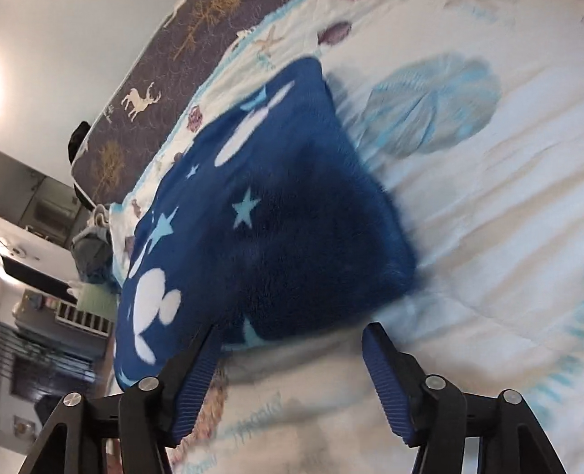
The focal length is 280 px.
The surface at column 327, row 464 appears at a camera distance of 0.095 m.
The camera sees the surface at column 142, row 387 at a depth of 0.067 m.
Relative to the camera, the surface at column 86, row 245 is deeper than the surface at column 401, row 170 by 0.917 m.
